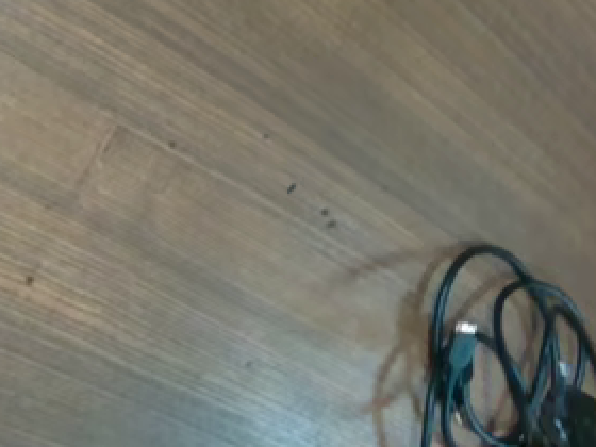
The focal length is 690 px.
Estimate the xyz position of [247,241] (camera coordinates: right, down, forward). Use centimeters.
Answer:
(-2.8, 0.9, 37.2)

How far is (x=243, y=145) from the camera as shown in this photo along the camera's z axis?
0.366 meters

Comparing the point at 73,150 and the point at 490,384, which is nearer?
the point at 73,150

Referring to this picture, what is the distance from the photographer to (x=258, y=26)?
0.366 metres

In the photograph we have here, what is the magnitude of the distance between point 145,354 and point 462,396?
22.2 cm

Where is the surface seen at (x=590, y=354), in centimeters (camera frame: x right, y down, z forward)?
(21.1, 9.4, 53.8)

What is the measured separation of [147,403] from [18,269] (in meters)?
0.095

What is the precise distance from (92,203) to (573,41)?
0.368 metres

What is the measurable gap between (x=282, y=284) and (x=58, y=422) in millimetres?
136

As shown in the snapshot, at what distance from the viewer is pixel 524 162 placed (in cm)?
48.6

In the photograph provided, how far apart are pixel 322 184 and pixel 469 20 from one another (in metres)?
0.155

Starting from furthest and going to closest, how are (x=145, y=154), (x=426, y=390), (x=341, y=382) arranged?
(x=426, y=390) > (x=341, y=382) > (x=145, y=154)

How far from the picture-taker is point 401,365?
0.437m

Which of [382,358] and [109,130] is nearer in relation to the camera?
[109,130]

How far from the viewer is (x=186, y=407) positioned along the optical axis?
35.9cm

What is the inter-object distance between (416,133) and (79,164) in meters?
0.211

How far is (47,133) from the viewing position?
12.15 inches

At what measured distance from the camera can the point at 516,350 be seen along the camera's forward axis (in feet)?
1.618

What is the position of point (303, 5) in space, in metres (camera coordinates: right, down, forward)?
(0.002, -0.122, 0.380)

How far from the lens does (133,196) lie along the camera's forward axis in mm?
334

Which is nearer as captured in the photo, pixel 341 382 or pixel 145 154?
pixel 145 154

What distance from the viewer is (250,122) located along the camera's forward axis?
14.44 inches

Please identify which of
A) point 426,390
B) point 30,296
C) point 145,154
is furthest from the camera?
point 426,390
